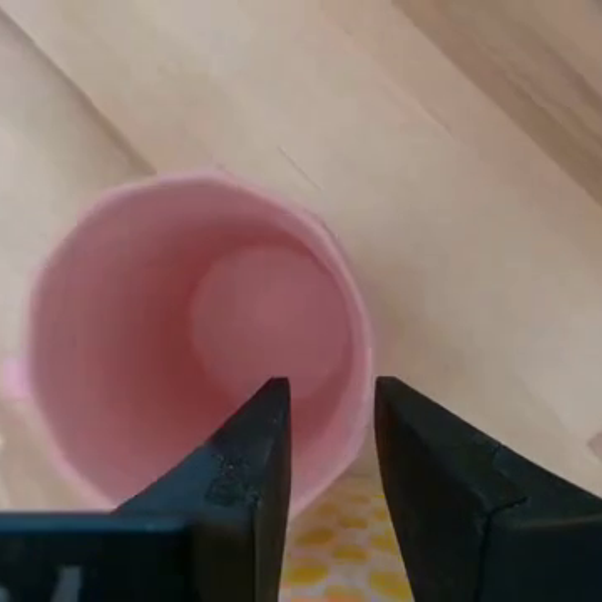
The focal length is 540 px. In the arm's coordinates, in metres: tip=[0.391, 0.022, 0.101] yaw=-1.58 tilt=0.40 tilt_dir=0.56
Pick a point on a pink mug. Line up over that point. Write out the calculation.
Pink mug: pixel (196, 298)
Spot straight below the gripper: (374, 344)
Error right in the picture ~ -0.072 m
Error up in the picture ~ 0.018 m
Picture right, in the arm's axes = (cos(yaw), sin(yaw)) = (cos(-1.58), sin(-1.58)) = (-0.009, -1.000)
Picture up, in the arm's axes = (-sin(yaw), cos(yaw)) = (1.000, -0.009)
Move = error right * picture right + error up * picture up = -0.072 * (-0.009, -1.000) + 0.018 * (1.000, -0.009) = (0.019, 0.072) m
Goal = tip + move = (0.391, 0.022) + (0.019, 0.072) = (0.410, 0.094) m
Length of the move = sqrt(0.019**2 + 0.072**2) = 0.074 m
Lined up before moving (within 0.02 m)? 0.074 >= 0.02, so no
